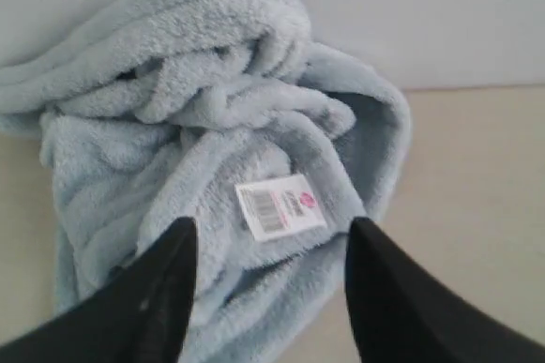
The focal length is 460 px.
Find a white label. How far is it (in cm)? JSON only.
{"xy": [280, 207], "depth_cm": 22.8}
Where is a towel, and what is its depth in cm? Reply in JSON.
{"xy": [197, 89], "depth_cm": 23.3}
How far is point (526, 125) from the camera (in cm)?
25.4
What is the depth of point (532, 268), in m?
0.214
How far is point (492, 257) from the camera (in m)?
0.223
